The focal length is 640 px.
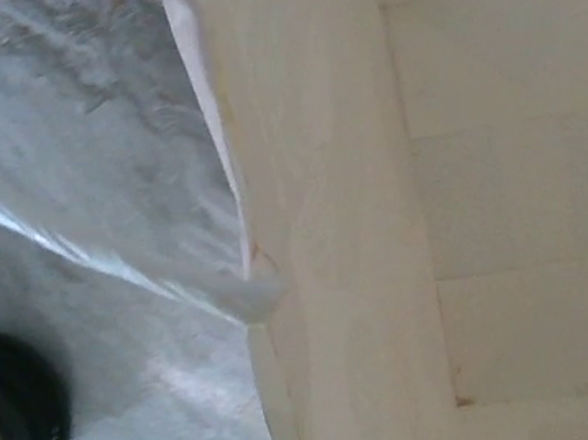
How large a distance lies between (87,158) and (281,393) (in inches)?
10.79

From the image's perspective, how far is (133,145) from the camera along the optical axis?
330 mm

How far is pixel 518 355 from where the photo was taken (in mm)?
324

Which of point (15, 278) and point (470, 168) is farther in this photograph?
point (15, 278)

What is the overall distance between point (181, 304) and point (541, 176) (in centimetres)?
19.4

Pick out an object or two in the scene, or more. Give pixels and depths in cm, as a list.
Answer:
- marbled table (17, 61): 32.9 cm
- paper bag (542, 225): 31.6 cm

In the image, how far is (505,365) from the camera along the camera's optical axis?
1.069ft

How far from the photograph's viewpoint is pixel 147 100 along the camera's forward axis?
1.070 feet

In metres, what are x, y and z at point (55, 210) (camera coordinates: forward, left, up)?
(0.337, 0.125, 0.005)

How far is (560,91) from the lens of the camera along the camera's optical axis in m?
0.31

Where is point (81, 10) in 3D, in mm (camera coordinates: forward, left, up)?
(323, 106, 105)

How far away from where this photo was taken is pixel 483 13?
311mm

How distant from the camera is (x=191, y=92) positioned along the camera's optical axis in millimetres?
324

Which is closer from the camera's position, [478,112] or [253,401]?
[478,112]

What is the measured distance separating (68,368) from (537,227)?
0.846 feet

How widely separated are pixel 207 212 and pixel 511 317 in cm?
16.4

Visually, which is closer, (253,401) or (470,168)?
(470,168)

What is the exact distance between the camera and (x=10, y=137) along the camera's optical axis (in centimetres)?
33.5
